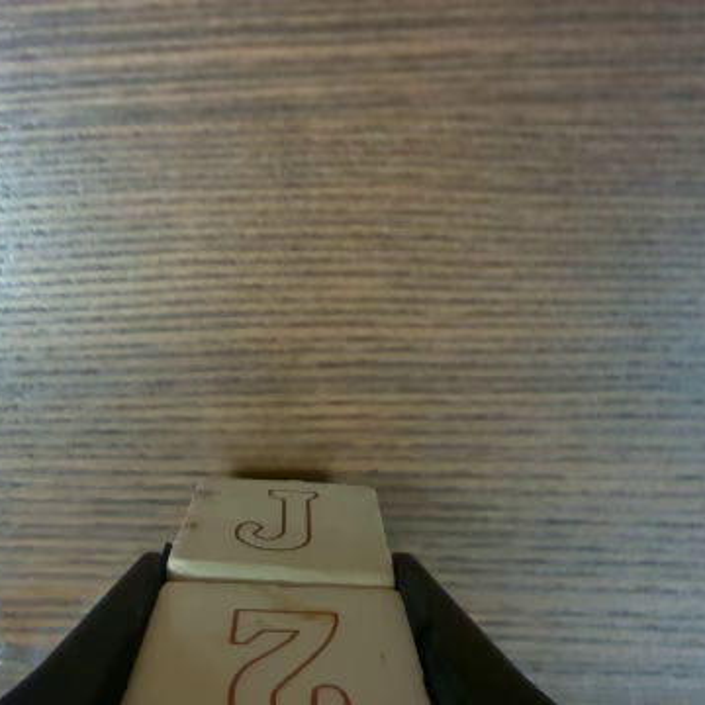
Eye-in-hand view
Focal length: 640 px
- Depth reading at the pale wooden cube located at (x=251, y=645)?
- Looks like 6.9 cm.
